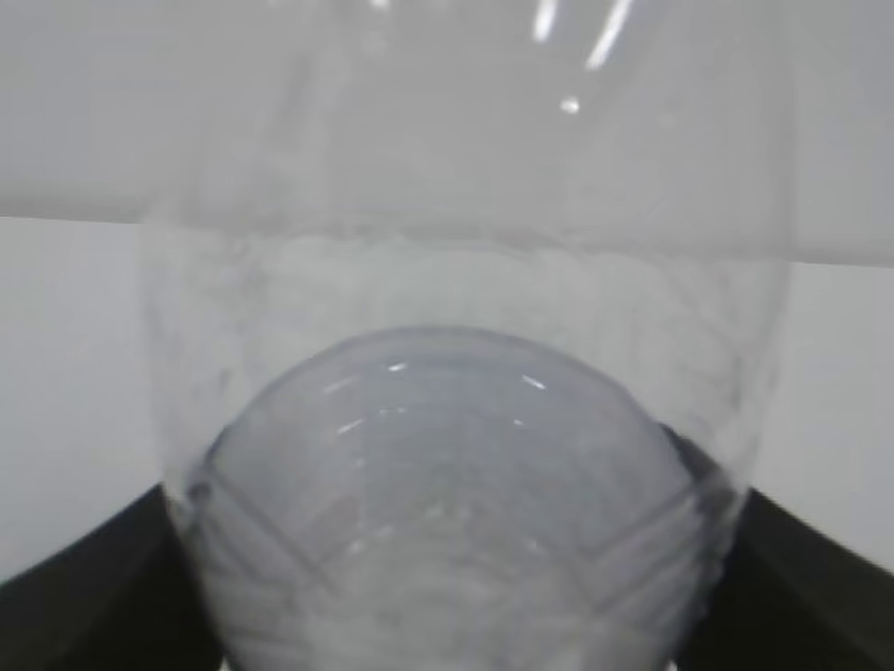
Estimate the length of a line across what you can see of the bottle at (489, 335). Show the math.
Physical size ≈ 27.2 cm
Edges: (150, 335), (775, 335)
Size in the image = 775 − 150 = 625 px
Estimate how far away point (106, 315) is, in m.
0.301
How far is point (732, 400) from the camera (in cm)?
27.5
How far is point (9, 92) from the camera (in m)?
0.335
